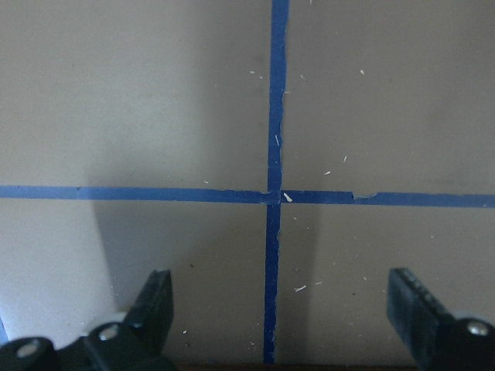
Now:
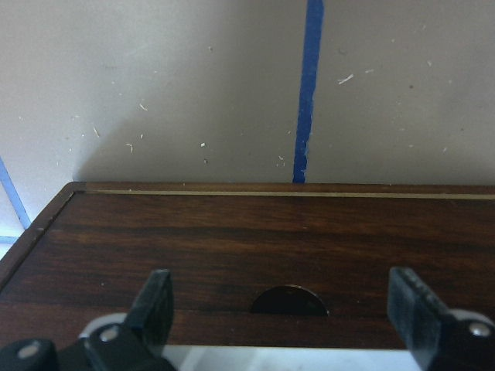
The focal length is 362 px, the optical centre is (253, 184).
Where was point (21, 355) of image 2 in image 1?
on the gripper
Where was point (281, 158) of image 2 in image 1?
[252, 343]
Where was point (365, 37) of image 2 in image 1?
[313, 261]
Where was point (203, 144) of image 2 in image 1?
[184, 332]
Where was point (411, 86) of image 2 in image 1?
[353, 294]
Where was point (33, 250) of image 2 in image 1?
out of view
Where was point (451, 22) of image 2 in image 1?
[377, 252]
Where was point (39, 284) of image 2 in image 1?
out of view
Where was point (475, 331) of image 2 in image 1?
on the gripper
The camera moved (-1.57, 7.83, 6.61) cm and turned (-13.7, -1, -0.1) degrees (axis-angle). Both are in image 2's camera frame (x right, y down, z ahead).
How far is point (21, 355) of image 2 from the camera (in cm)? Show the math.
Same point in image 1: it moves with the camera, so can't triangulate
Depth ≈ 8.9 cm
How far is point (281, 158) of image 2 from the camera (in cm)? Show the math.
Same point in image 1: (252, 343)
Lens distortion: small
With the camera's turn undone = (252, 343) rotated by (13.7, 1, 0.1) degrees = (258, 248)
Shift in y = 248 - 158 = 90 px
Pixels from centre = 248 - 184 = 64 px
Depth = (focal length × move down - pixels from centre × move ahead) / shift = (362 × 7.83 - 64 × 6.61) / 90 = (2834.46 - 423.04) / 90 = 2411.42 / 90 = 26.8 cm
